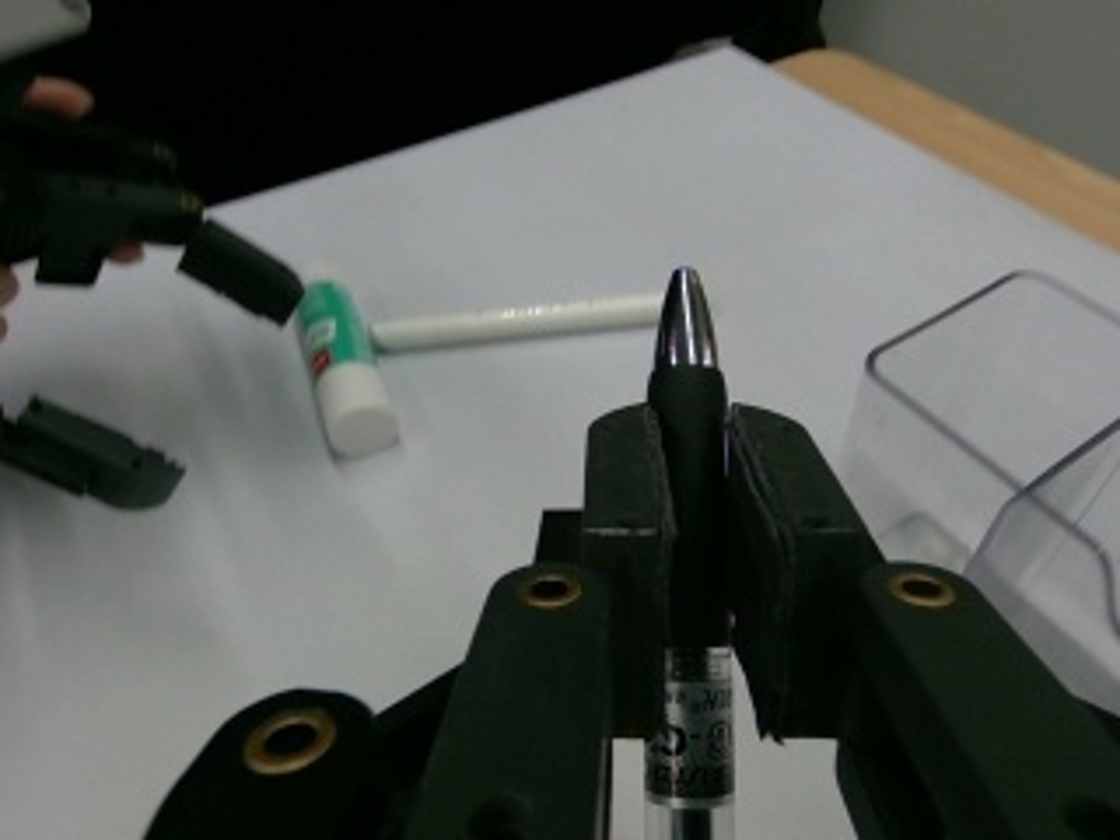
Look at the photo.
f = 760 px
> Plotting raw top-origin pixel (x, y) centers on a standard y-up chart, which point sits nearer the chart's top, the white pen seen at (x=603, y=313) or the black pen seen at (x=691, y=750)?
The black pen
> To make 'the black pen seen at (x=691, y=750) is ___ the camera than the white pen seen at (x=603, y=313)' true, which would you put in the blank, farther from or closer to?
Closer to
